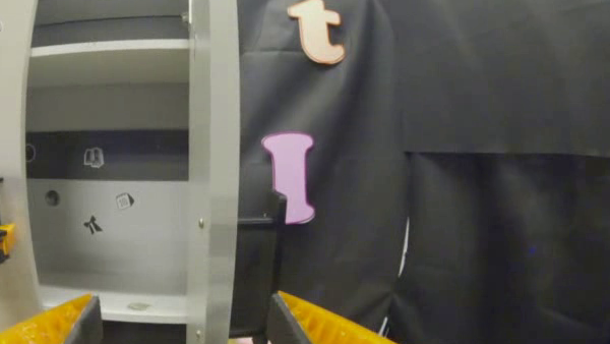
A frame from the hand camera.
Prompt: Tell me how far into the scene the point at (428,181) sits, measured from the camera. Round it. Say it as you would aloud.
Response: One hundred five centimetres.

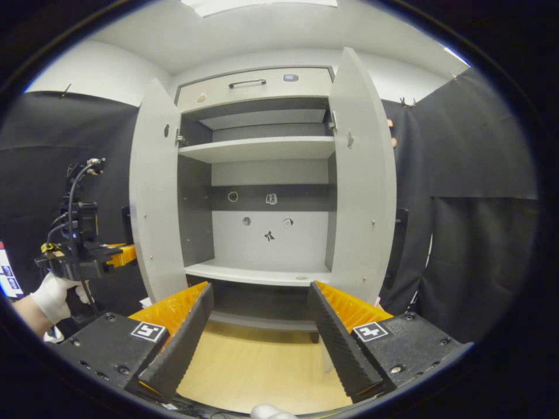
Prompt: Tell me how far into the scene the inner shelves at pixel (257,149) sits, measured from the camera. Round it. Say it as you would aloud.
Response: Fifty-four centimetres.

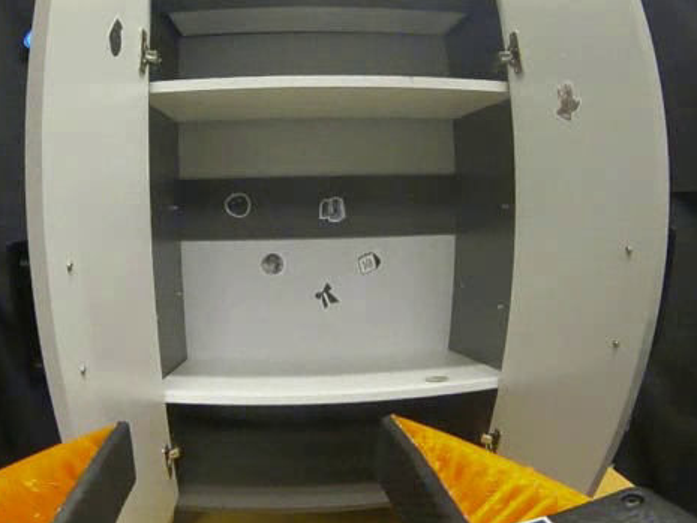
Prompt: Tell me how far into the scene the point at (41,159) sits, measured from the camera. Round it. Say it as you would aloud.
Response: Twenty-six centimetres.

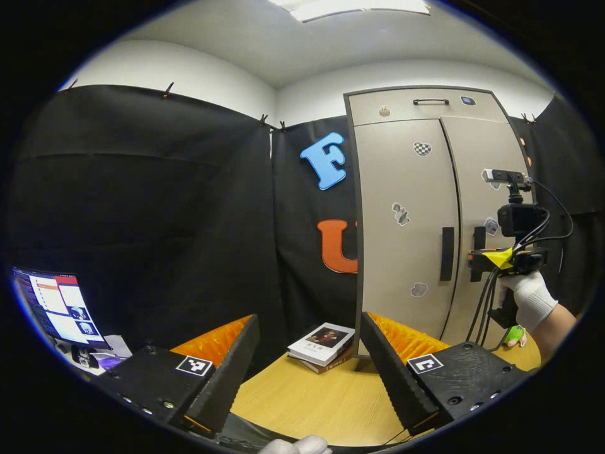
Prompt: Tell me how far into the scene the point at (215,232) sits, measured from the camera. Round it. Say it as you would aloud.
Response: Eighty-one centimetres.

